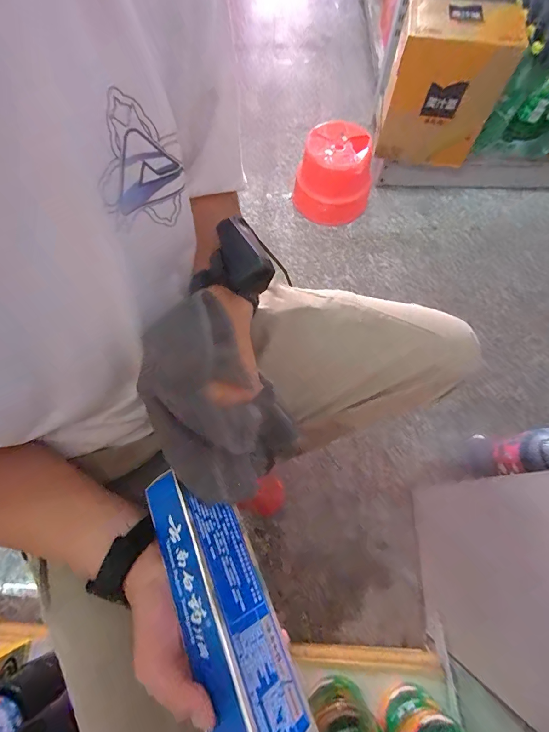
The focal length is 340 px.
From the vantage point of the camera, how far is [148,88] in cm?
20.2

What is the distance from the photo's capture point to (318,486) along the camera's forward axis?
3.010 ft

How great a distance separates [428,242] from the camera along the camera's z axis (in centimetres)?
122.2

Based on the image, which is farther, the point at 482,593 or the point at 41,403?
the point at 482,593

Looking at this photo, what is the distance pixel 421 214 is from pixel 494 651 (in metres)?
1.278

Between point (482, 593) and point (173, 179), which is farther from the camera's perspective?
point (482, 593)

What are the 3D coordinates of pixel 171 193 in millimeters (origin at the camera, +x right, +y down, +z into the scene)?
(-78, -131, 259)

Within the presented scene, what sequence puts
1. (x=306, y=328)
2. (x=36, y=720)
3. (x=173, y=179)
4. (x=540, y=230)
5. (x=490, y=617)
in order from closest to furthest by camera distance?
1. (x=173, y=179)
2. (x=306, y=328)
3. (x=36, y=720)
4. (x=490, y=617)
5. (x=540, y=230)

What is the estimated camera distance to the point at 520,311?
1.149 metres

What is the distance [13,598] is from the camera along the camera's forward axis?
0.839 metres

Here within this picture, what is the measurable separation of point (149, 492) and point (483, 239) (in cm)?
140.7

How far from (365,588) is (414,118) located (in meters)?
1.439

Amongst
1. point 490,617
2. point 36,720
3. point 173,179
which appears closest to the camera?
point 173,179

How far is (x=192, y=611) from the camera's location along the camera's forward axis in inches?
9.82

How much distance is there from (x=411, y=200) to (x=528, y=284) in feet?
1.685

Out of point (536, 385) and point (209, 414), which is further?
point (536, 385)

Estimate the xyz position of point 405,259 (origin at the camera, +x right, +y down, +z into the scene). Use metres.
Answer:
(0.457, -0.372, 1.186)

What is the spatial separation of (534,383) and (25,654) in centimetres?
146.9

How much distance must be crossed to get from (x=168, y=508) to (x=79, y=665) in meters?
0.197

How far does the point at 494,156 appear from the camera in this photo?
118.0 cm

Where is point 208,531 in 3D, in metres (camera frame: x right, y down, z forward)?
(-0.052, 0.132, 0.272)

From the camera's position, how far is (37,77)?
17.2cm

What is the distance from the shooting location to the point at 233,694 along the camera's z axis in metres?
0.218
